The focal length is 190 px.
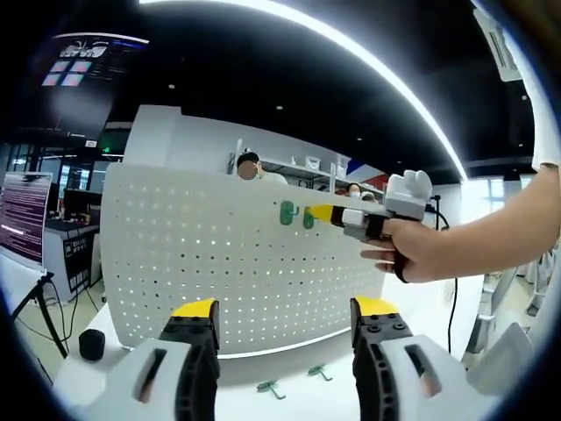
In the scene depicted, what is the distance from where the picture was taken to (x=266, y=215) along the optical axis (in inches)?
13.00

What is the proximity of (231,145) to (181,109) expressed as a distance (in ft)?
3.546

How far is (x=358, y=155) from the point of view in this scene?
3646 mm

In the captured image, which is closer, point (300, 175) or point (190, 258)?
point (190, 258)

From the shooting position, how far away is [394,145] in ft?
9.930

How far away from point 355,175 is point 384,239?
4072 millimetres

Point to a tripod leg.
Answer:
(48,319)

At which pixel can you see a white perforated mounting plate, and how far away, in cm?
(202, 264), 28.2 cm

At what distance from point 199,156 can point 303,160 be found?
1822 millimetres

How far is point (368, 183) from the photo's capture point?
13.511ft

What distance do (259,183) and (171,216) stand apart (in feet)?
0.528

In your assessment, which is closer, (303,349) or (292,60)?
(303,349)

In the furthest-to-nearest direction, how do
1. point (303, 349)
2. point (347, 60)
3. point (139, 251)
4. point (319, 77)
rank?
point (319, 77)
point (347, 60)
point (303, 349)
point (139, 251)

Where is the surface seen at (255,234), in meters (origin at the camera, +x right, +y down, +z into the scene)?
(-0.048, 0.036, 0.322)

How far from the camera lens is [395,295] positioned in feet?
2.234

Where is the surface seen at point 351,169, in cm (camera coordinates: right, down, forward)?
(153.0, -99.1, 388.9)

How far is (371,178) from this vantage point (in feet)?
13.695

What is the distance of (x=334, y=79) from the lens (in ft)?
5.846

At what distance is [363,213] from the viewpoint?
25.0 centimetres
